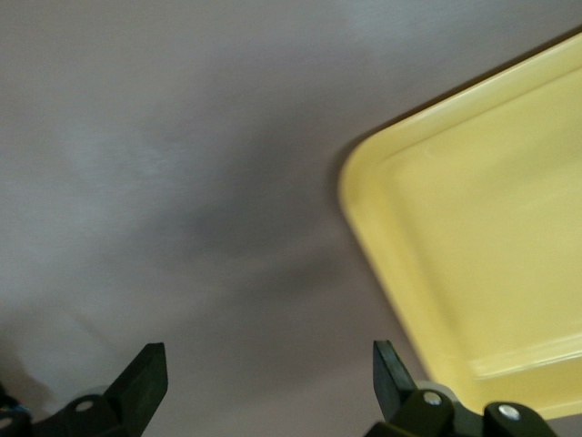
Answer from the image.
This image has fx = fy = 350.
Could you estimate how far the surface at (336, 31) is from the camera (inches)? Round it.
Around 8 inches

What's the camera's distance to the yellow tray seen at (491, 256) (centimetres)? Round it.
Around 25 centimetres

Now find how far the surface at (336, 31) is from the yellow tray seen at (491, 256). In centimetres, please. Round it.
Around 19 centimetres

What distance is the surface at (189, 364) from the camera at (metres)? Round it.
Around 0.33 metres

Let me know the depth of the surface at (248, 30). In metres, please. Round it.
Around 0.21 metres

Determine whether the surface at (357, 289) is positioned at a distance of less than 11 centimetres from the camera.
No

